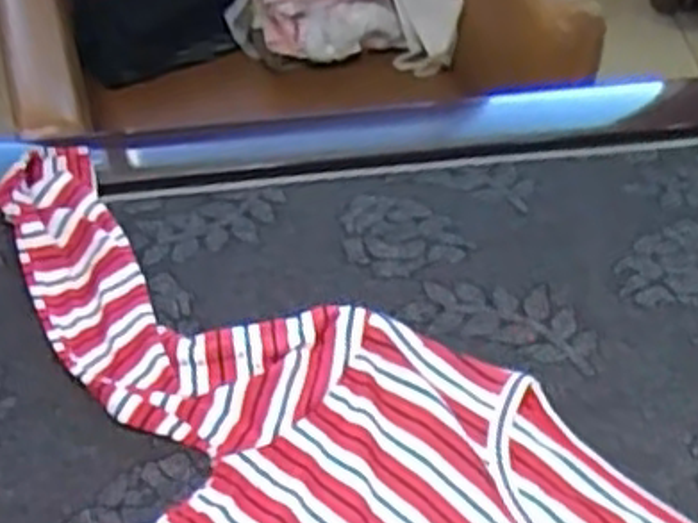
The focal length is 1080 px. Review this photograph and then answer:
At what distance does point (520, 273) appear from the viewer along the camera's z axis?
2.802ft

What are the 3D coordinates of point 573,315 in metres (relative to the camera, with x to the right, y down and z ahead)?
(0.171, 0.042, 0.830)

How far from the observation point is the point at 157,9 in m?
1.49

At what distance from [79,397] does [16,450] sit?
57 millimetres

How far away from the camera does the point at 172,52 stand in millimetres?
1507

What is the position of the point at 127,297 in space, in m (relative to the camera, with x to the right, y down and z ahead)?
(-0.167, 0.027, 0.805)

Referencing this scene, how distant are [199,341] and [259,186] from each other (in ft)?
0.62

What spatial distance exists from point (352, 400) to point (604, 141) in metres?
0.38

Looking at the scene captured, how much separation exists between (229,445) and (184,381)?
61 millimetres

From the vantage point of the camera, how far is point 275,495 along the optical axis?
70.9 centimetres

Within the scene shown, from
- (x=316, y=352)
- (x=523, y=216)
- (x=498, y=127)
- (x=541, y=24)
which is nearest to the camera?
(x=316, y=352)

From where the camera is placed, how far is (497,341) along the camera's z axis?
814 mm

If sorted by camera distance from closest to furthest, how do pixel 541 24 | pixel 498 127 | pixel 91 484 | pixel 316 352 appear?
pixel 91 484, pixel 316 352, pixel 498 127, pixel 541 24

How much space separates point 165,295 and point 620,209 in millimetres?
386

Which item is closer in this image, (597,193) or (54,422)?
(54,422)

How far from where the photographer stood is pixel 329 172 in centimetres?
93.2

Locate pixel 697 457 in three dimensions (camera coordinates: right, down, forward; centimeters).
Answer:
(24.0, 13.6, 74.8)

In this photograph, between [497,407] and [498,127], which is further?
[498,127]

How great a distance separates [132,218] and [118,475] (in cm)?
24.7

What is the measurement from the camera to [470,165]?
0.94 metres

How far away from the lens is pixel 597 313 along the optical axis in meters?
0.83

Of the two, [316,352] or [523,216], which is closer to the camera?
[316,352]

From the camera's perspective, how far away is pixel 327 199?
0.92m
